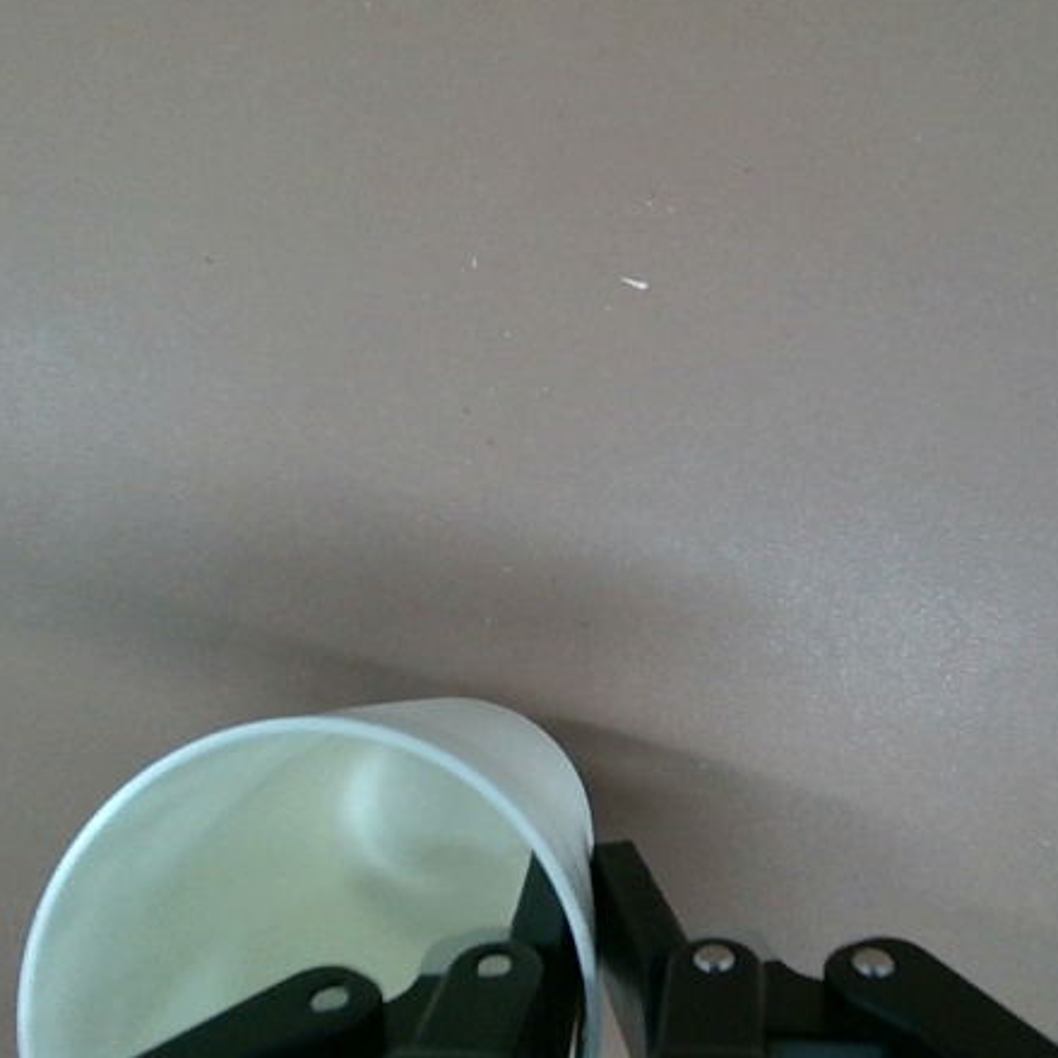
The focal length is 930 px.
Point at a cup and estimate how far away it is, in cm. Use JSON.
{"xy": [359, 840], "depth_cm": 20.4}
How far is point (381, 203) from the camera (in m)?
0.223
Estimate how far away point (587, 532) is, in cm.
21.8
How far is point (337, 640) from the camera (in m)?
0.216
